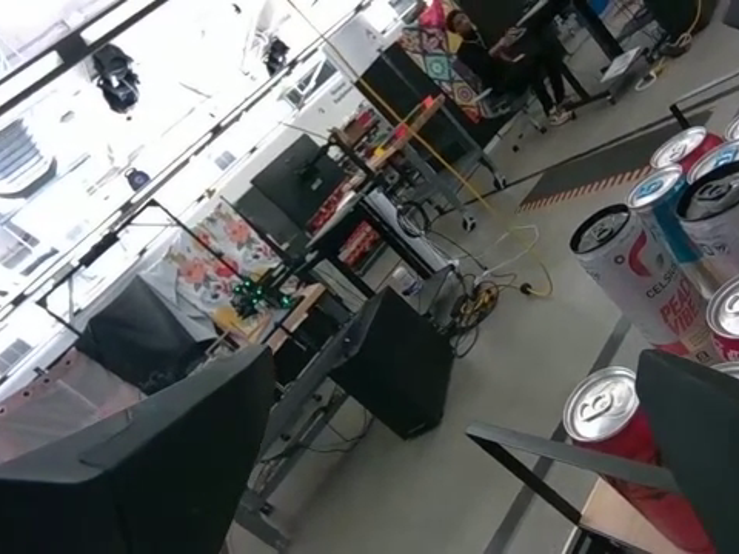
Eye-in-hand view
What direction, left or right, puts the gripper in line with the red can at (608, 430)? Right.
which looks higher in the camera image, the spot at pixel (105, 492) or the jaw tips The jaw tips.
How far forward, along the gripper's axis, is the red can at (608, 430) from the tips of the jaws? 14cm.
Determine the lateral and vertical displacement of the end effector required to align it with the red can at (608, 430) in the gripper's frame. Right 10cm and down 12cm.
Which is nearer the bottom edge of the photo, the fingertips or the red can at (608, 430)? The red can at (608, 430).
